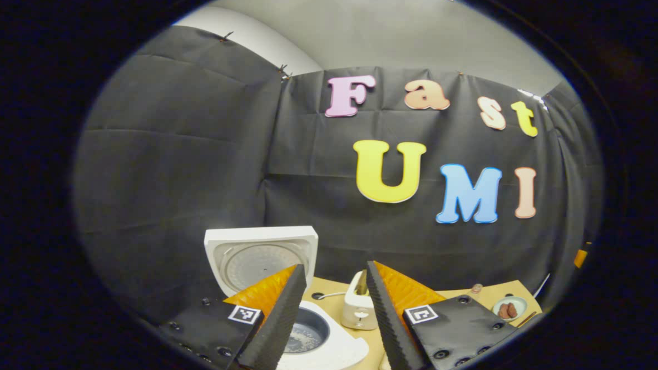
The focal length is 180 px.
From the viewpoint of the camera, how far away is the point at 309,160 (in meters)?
0.955

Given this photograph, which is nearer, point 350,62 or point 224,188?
point 224,188

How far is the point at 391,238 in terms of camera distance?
0.807 metres

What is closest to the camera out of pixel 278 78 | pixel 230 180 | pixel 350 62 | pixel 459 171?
pixel 459 171

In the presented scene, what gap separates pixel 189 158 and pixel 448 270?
143.0 cm

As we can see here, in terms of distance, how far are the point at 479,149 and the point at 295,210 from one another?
1.079m

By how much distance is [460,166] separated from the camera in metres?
0.699

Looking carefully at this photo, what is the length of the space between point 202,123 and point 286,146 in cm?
51.5

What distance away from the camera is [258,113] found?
0.956m

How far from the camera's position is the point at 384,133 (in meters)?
0.838

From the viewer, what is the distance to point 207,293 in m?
0.588

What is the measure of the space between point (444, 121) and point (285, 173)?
94.2cm

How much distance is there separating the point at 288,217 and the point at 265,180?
29.6 cm

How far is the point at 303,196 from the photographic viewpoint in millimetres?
954

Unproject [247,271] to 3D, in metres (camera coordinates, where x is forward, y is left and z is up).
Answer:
(0.334, 0.190, -0.223)

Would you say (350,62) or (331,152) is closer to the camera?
(331,152)

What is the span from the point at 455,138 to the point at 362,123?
1.666 ft

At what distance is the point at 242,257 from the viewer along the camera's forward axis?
0.318 m

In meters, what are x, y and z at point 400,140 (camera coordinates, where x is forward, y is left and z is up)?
(0.811, -0.356, 0.255)

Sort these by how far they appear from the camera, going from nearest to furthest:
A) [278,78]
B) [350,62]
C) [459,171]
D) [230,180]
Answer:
[459,171] < [230,180] < [278,78] < [350,62]

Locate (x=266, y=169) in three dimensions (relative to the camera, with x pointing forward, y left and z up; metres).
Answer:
(1.046, 0.385, 0.111)

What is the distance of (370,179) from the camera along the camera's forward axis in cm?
84.5
